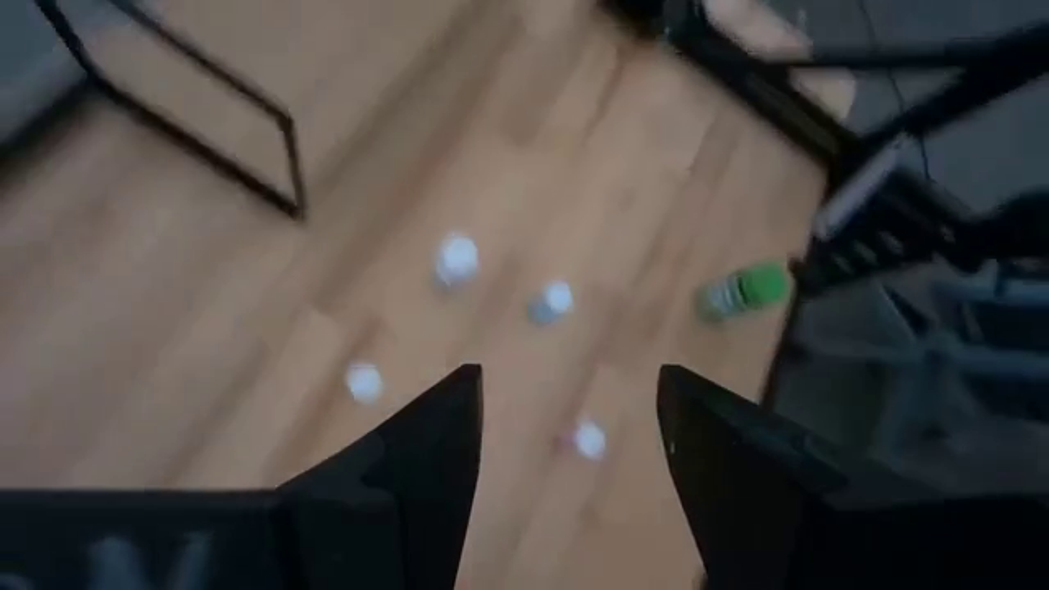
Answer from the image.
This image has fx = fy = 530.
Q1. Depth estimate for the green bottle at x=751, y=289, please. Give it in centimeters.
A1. 54.0 cm

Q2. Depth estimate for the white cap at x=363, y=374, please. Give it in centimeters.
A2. 41.9 cm

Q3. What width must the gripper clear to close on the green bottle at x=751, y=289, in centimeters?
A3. 4.3 cm

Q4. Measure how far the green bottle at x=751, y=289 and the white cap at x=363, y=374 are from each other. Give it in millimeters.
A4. 384 mm

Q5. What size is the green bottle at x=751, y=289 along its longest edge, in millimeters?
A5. 98 mm

